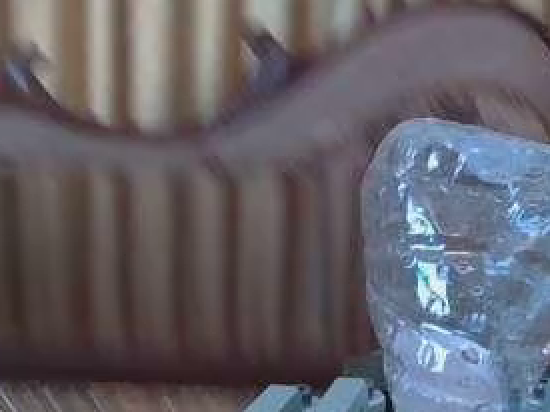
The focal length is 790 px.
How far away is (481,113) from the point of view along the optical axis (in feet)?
5.361

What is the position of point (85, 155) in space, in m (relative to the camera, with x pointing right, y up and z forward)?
(-0.446, 0.123, 1.971)

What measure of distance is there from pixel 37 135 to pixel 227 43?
729 millimetres

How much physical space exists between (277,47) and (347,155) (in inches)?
16.39

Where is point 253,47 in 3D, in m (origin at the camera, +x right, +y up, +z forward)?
(-0.050, 0.394, 1.966)

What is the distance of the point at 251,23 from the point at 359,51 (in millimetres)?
616

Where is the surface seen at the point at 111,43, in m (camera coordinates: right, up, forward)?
(-0.499, 0.508, 2.536)

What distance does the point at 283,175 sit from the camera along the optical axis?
1737 millimetres

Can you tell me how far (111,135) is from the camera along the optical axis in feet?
6.609

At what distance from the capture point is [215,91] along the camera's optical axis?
99.36 inches

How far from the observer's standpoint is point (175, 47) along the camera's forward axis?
2510mm

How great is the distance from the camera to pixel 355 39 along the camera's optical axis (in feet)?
6.334

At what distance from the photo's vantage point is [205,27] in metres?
2.494

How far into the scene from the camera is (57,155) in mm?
1945

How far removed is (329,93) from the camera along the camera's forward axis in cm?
192.3

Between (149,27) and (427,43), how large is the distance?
3.243 feet
